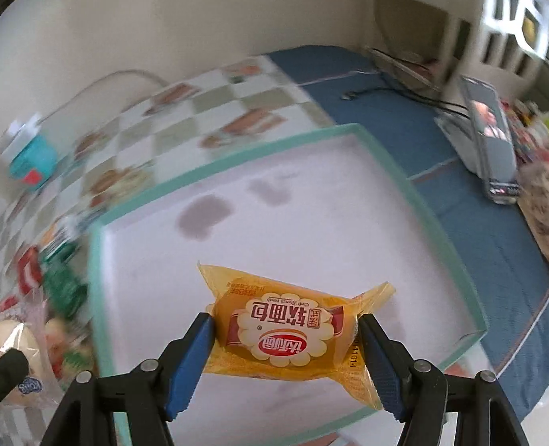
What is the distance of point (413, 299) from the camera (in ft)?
0.548

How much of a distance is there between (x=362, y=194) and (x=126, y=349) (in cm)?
26.1

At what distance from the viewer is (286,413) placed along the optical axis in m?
0.136

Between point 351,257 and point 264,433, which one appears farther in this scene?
point 351,257

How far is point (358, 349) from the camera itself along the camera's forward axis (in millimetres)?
100

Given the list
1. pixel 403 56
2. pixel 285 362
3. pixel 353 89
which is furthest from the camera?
pixel 403 56

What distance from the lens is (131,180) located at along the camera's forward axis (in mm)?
272

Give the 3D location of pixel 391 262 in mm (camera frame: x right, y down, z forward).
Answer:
(97, 31, 185)

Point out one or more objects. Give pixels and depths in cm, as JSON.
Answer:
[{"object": "yellow bread packet", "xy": [287, 335], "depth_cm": 9.9}, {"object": "white tray", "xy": [332, 235], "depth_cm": 20.3}]

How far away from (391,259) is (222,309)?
0.145m

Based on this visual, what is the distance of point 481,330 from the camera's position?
12.6cm

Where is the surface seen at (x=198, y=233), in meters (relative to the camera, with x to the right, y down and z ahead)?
(-0.070, 0.008, 0.218)

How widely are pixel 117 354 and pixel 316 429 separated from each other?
0.173 meters

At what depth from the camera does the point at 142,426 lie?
41 mm

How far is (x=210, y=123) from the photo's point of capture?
0.304m

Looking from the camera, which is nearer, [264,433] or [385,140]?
[264,433]

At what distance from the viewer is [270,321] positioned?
0.102 m

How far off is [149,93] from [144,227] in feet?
1.094
